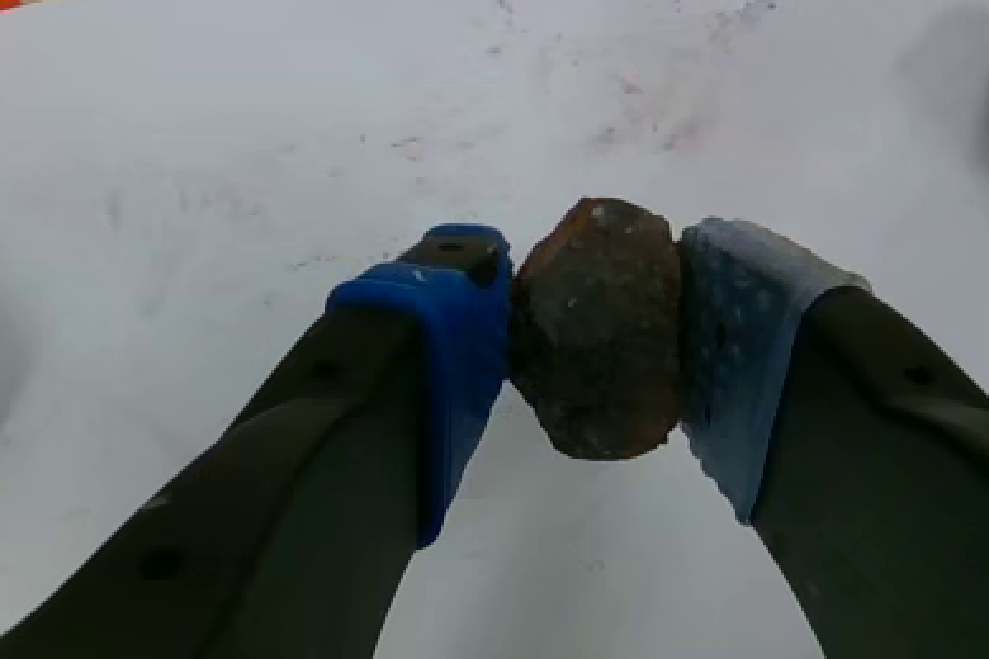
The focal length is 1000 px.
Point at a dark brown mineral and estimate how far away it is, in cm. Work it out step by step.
Position in the image: (594, 358)
Edge pixels: (595, 198), (595, 457)
Span in pixels = 457 - 198 = 259 px
Real span ≈ 3.5 cm
Distance = focal length × real span / span in pixels = 1000 × 3.5 / 259 = 13.5 cm
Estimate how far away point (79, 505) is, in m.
0.15
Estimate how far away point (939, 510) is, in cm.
8.7
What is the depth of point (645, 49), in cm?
14.8
